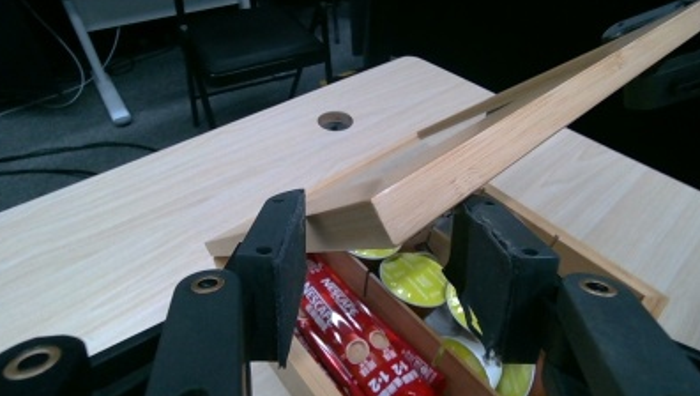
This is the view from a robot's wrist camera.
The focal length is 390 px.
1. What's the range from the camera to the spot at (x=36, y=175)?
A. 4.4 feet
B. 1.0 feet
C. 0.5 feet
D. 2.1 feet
A. 4.4 feet
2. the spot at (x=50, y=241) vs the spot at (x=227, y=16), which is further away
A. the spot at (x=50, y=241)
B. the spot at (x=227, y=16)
B. the spot at (x=227, y=16)
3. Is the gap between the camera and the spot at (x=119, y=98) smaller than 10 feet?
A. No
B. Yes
B. Yes
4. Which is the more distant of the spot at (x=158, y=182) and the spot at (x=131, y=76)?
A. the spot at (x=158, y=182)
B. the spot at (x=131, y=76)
B. the spot at (x=131, y=76)
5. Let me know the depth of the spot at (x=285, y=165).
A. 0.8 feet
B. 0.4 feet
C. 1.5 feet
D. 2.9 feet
C. 1.5 feet
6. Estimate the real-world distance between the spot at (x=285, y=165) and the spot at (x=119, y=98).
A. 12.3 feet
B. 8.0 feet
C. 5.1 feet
C. 5.1 feet
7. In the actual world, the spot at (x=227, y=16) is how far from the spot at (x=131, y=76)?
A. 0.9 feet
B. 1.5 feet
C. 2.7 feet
C. 2.7 feet
